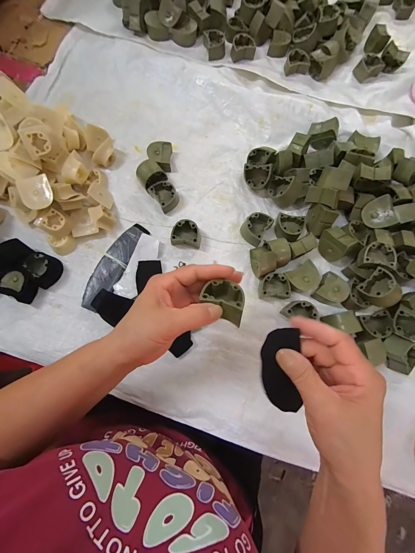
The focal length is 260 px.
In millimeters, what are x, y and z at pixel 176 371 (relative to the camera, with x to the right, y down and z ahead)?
(-46, 141, 379)

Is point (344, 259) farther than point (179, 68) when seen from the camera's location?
No

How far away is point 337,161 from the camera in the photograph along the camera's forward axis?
43.8cm

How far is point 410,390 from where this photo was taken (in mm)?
371

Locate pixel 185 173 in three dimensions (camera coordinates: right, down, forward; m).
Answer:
(-0.041, -0.191, 0.471)

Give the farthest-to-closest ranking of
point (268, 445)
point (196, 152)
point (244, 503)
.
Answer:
point (196, 152) > point (244, 503) > point (268, 445)

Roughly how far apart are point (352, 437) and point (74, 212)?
466 millimetres

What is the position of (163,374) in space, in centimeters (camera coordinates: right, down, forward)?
(-6.4, 14.5, 37.8)

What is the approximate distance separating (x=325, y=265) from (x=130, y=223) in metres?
0.337

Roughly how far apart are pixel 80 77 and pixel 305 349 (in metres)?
0.641

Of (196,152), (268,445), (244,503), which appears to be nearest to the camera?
(268,445)

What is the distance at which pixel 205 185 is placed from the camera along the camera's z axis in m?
0.464

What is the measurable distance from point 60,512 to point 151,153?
0.464 meters

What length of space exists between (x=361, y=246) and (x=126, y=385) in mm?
419

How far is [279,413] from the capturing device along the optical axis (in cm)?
35.2

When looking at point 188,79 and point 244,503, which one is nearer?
point 244,503

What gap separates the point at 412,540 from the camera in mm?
897

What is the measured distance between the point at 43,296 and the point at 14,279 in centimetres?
4.7

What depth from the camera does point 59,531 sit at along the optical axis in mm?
160

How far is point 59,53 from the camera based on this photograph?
524mm

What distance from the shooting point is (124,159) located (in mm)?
473

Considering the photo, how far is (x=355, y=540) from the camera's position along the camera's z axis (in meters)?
0.205

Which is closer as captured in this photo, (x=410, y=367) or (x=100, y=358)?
(x=100, y=358)
